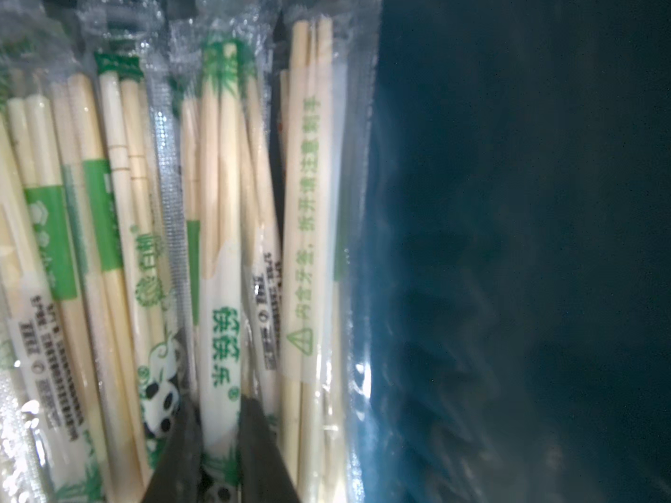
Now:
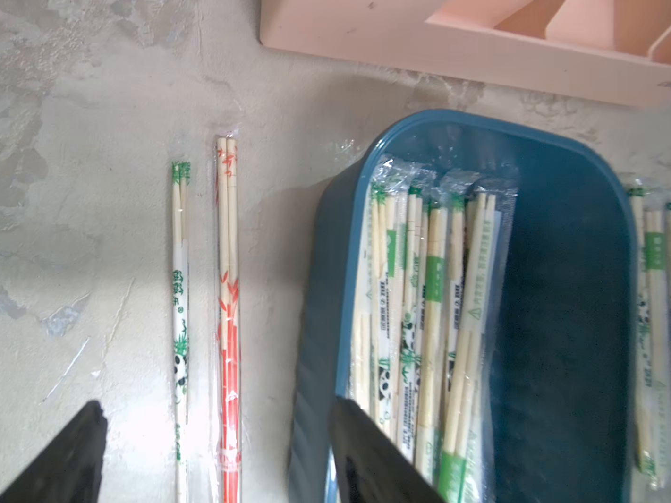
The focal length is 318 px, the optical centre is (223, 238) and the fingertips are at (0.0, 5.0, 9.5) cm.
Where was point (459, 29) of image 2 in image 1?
out of view
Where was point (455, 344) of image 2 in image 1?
[275, 401]
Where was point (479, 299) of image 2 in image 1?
[306, 307]
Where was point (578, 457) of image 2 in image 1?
out of view
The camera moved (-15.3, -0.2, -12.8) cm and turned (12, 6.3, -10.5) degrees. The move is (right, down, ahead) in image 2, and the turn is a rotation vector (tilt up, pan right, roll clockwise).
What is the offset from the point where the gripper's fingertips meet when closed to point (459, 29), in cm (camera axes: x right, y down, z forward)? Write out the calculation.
In image 1: out of view, so can't triangulate
Depth by eye ≈ 17.4 cm
Right of the camera ≈ 13.0 cm
Down from the camera ≈ -10.8 cm
Offset = (right, down, depth) - fingertips = (13.0, -10.8, 17.4) - (0.0, 5.0, 9.5) = (13.0, -15.8, 7.9) cm
Would the fingertips close on that exact spot? no
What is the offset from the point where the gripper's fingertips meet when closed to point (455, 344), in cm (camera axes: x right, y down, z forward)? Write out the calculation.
In image 1: (275, 401)
Lens distortion: small
With the camera's turn undone = (275, 401) rotated by (-12, -6.3, 10.5) degrees = (203, 500)
Disparity in x = 203 - 455 = -252 px
Pixels from centre = 203 - 223 = -20 px
Depth = (focal length * move right - pixels from centre * move ahead) / disparity = (318 * (-15.3) - (-20) * (-12.8)) / (-252) = (-4865.4 - 256) / (-252) = -5121.4 / (-252) = 20.3 cm
Right of the camera ≈ 14.9 cm
Down from the camera ≈ 6.4 cm
Offset = (right, down, depth) - fingertips = (14.9, 6.4, 20.3) - (0.0, 5.0, 9.5) = (14.9, 1.4, 10.8) cm
Would the fingertips close on that exact spot? no
